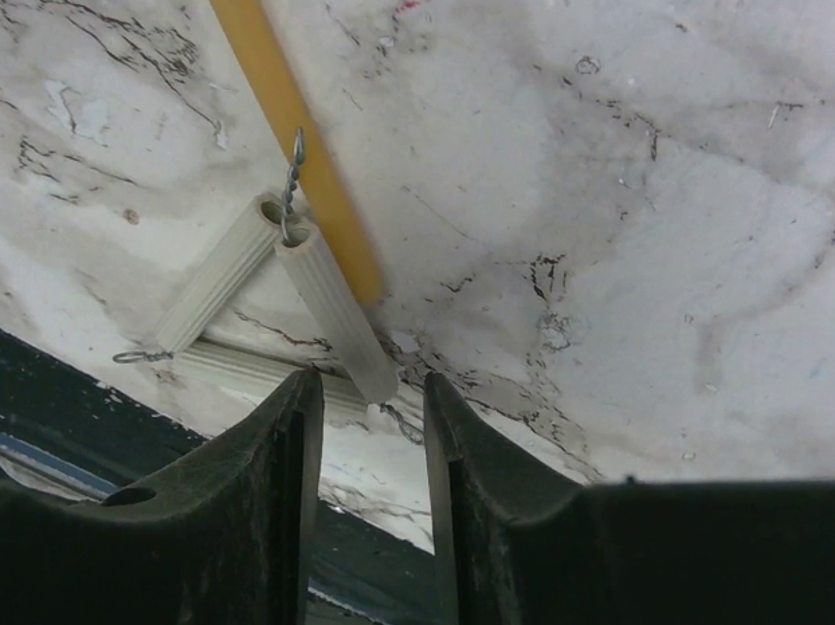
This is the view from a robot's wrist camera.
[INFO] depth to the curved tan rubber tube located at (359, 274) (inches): 5.4
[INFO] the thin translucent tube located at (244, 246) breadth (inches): 0.4
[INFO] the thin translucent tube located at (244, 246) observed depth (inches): 5.4
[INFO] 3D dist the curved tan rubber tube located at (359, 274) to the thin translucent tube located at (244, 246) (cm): 2.8
